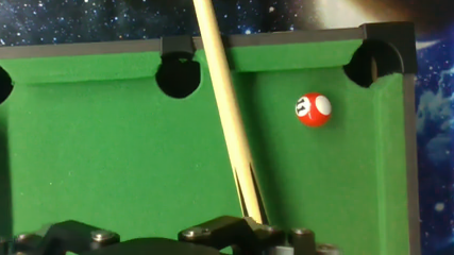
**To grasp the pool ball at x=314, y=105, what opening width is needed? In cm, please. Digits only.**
2.4

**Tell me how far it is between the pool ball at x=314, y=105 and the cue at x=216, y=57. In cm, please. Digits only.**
7.8

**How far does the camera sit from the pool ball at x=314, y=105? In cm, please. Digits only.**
34.3

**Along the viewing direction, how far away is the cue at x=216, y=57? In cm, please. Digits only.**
33.9

